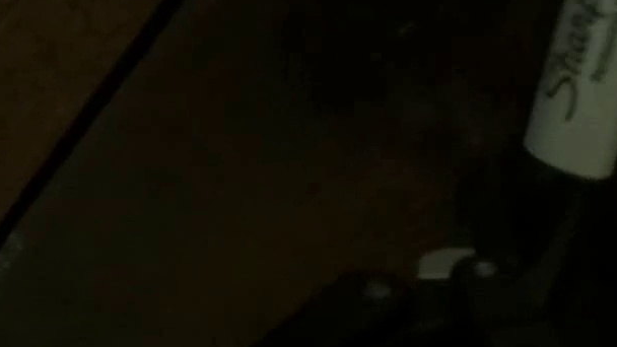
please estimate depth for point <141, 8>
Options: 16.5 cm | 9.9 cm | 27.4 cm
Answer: 16.5 cm
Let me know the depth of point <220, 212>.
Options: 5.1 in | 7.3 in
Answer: 7.3 in
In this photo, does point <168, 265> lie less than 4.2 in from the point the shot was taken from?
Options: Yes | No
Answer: No
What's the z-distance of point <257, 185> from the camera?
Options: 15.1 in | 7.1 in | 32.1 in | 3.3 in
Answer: 7.1 in
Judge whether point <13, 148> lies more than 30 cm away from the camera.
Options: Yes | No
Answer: No
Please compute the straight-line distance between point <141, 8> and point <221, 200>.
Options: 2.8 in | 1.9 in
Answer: 1.9 in
